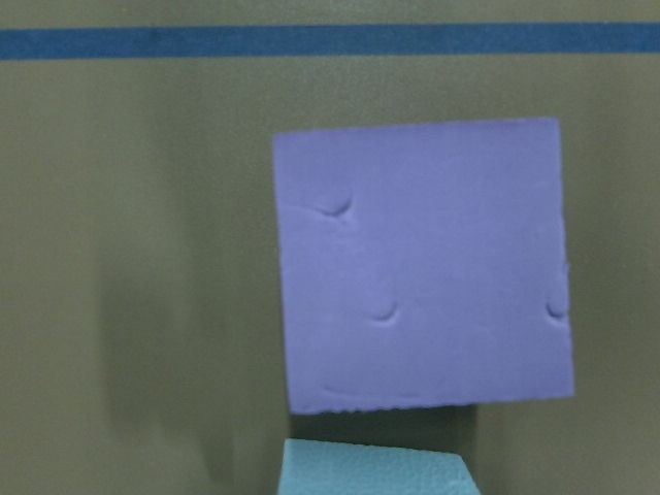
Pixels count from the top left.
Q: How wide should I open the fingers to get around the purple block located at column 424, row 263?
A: 6.0 centimeters
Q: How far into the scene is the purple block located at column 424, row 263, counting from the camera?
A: 10.1 centimeters
